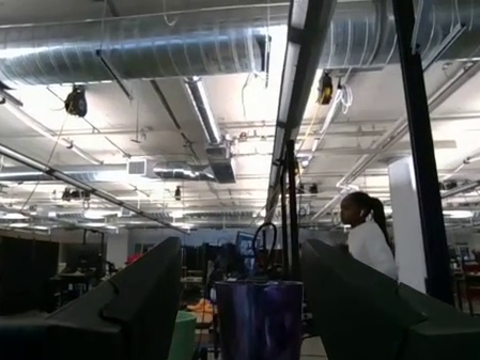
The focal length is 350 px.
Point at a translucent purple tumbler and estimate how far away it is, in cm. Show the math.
Pixel: (260, 306)
Edges: (221, 333), (302, 333)
Size in pixels = 302 - 221 = 81 px
Actual size: about 7.6 cm
Distance from the camera = focal length * actual size / size in pixels = 350 * 7.6 / 81 = 32.8 cm
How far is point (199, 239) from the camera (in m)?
5.672
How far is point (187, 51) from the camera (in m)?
2.673
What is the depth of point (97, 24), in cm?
273.2
